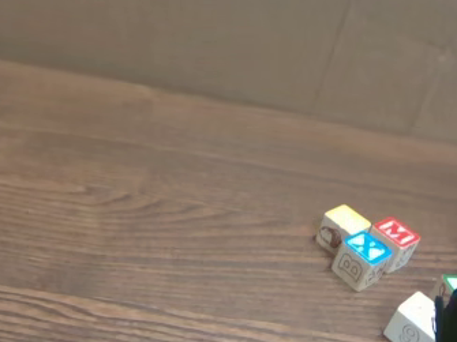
[request] Fingertips to the cream block near x=411, y=323: how far? Tell me briefly.
[reply] Right now, the cream block near x=411, y=323 is 25 cm from the gripper tips.
[request] The blue block near x=363, y=255 within 21 cm of the fingers' ends? (Y/N)
[reply] N
